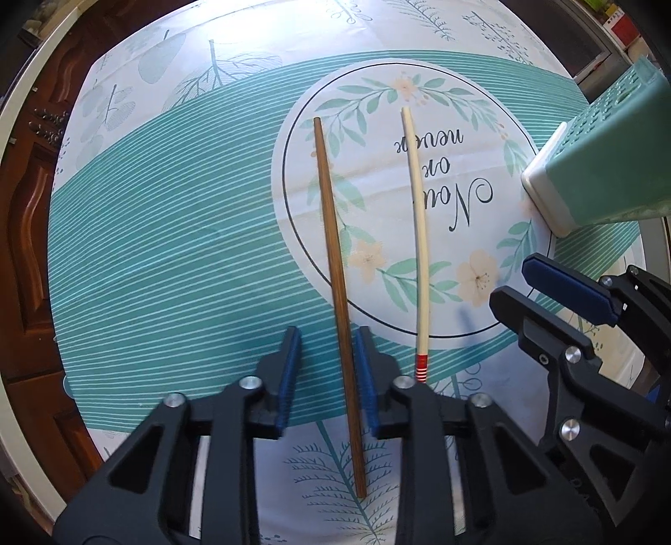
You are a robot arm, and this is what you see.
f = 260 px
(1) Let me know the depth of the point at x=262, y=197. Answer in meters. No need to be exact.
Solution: Approx. 0.11 m
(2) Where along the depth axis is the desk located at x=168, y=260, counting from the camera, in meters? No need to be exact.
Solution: Approx. 0.11 m
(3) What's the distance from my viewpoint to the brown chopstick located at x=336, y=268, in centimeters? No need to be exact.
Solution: Approx. 11 cm
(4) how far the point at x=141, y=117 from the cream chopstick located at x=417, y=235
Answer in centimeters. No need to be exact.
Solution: Approx. 20 cm
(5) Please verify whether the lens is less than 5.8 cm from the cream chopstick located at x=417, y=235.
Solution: Nope
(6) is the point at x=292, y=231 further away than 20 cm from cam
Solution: Nope
